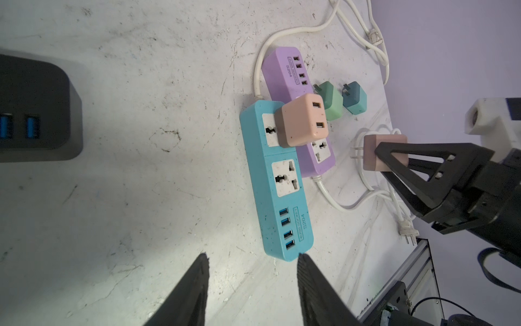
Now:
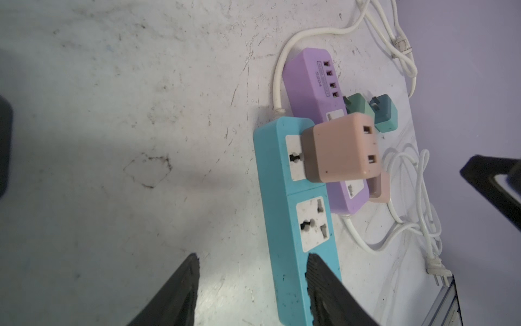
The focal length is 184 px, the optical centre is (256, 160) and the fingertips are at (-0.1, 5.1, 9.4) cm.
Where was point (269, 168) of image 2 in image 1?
[251, 138]
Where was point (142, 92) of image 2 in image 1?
[157, 86]
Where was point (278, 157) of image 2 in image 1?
[257, 130]
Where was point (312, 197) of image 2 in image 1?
[284, 159]
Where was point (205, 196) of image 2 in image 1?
[205, 159]
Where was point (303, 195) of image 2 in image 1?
[277, 157]
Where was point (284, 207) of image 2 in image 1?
[262, 165]
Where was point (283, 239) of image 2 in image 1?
[263, 188]
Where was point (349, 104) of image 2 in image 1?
[320, 91]
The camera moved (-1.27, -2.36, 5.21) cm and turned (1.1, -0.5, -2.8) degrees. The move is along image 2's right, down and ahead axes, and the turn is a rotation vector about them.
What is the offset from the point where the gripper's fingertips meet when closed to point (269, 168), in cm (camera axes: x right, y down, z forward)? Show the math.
Match in image 1: (251, 138)
Lens distortion: small, but non-square pixels can throw off triangulation
Depth: about 14.6 cm
Right of the camera = (x - centre x) * depth / focal length = (269 - 256) * 14.6 / 184 = 1.0 cm
Down from the camera = (y - centre y) * depth / focal length = (168 - 160) * 14.6 / 184 = 0.6 cm
Offset = (right, down, depth) - fingertips = (1.0, 0.6, 14.6) - (-0.1, 5.1, 9.4) = (1.1, -4.5, 5.2) cm
Would the fingertips close on that exact spot? no
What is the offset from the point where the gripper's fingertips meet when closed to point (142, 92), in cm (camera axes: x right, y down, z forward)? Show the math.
Match in image 1: (157, 86)
Lens distortion: small
Without the rotation = (157, 86) rotated by (-1.1, 0.5, 2.8) degrees = (163, 86)
Shift in x = 163 - 142 = 21 px
Pixels from centre = 163 - 256 = -93 px
Depth = (focal length * move right - pixels from centre * move ahead) / shift = (184 * (-1.27) - (-93) * 5.21) / 21 = (-233.68 - (-484.53)) / 21 = 250.85 / 21 = 11.9 cm
Right of the camera: about -7.4 cm
Down from the camera: about -4.2 cm
Offset = (right, down, depth) - fingertips = (-7.4, -4.2, 11.9) - (-0.1, 5.1, 9.4) = (-7.3, -9.3, 2.5) cm
Would the fingertips close on that exact spot? no
